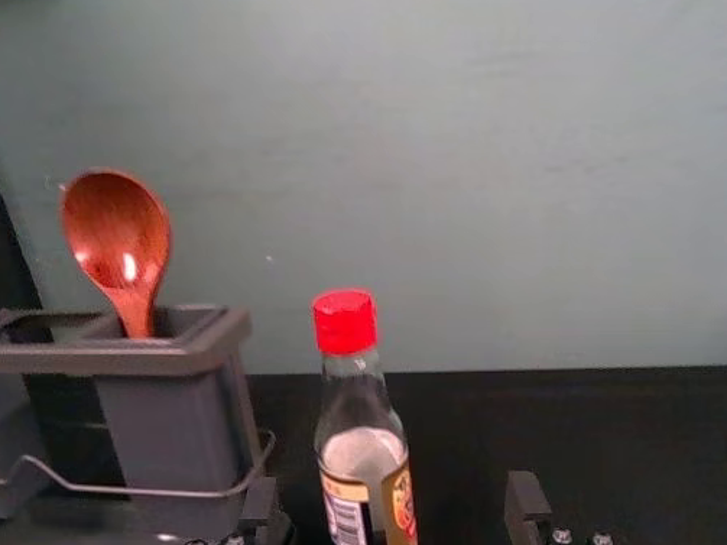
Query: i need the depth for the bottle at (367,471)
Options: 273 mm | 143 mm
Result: 273 mm
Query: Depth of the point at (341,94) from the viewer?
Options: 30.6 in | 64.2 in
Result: 30.6 in
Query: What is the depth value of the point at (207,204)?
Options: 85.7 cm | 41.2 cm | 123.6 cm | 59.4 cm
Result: 85.7 cm
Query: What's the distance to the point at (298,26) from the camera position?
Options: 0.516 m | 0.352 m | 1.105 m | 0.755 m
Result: 0.755 m
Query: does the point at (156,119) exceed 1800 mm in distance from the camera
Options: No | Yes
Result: No
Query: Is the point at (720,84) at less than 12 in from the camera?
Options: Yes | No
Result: No
